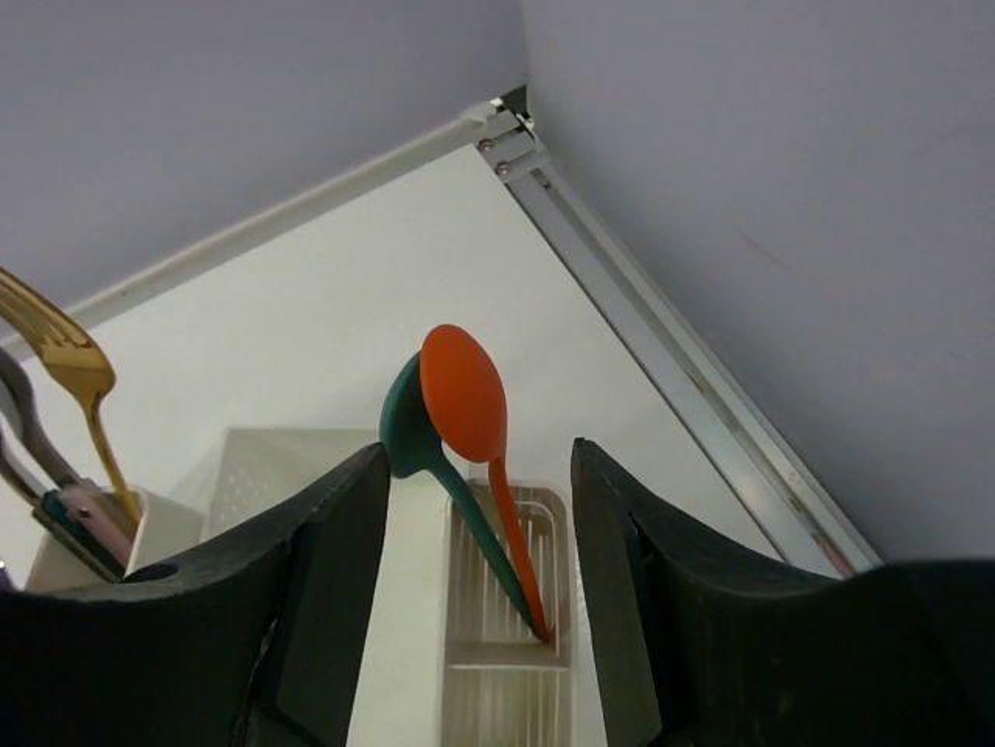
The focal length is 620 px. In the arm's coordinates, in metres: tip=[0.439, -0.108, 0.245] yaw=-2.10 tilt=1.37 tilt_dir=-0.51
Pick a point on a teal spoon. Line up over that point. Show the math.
Teal spoon: pixel (408, 433)
Spot straight below the gripper: (506, 531)
Gap right in the image: about -0.026 m
Gap up in the image: about 0.019 m
Image right, in the arm's axes = (cos(yaw), sin(yaw)) = (cos(-2.10), sin(-2.10)) = (-0.505, -0.863)
Image up, in the arm's axes = (-sin(yaw), cos(yaw)) = (0.863, -0.505)
Move = gap right * image right + gap up * image up = -0.026 * (-0.505, -0.863) + 0.019 * (0.863, -0.505) = (0.030, 0.013) m
Target = tip + move = (0.439, -0.108) + (0.030, 0.013) = (0.469, -0.095) m
Length of the move = sqrt(0.030^2 + 0.013^2) = 0.033 m
Lined up before moving (within 0.02 m)? 0.033 >= 0.02, so no
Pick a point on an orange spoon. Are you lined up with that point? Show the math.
Orange spoon: pixel (462, 388)
Spot straight below the gripper: (506, 531)
Gap right in the image: about -0.007 m
Gap up in the image: about 0.025 m
Image right, in the arm's axes = (cos(yaw), sin(yaw)) = (cos(-2.10), sin(-2.10)) = (-0.505, -0.863)
Image up, in the arm's axes = (-sin(yaw), cos(yaw)) = (0.863, -0.505)
Move = gap right * image right + gap up * image up = -0.007 * (-0.505, -0.863) + 0.025 * (0.863, -0.505) = (0.025, -0.007) m
Target = tip + move = (0.439, -0.108) + (0.025, -0.007) = (0.464, -0.115) m
Length of the move = sqrt(0.025^2 + (-0.007)^2) = 0.026 m
Lined up (within 0.02 m)? 0.026 >= 0.02, so no
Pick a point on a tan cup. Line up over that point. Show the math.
Tan cup: pixel (488, 687)
Spot straight below the gripper: (506, 531)
Gap right in the image: about -0.009 m
Gap up in the image: about -0.048 m
Image right, in the arm's axes = (cos(yaw), sin(yaw)) = (cos(-2.10), sin(-2.10)) = (-0.505, -0.863)
Image up, in the arm's axes = (-sin(yaw), cos(yaw)) = (0.863, -0.505)
Move = gap right * image right + gap up * image up = -0.009 * (-0.505, -0.863) + (-0.048) * (0.863, -0.505) = (-0.037, 0.032) m
Target = tip + move = (0.439, -0.108) + (-0.037, 0.032) = (0.402, -0.076) m
Length of the move = sqrt((-0.037)^2 + 0.032^2) = 0.049 m
Lined up before moving (within 0.02 m)? 0.049 >= 0.02, so no
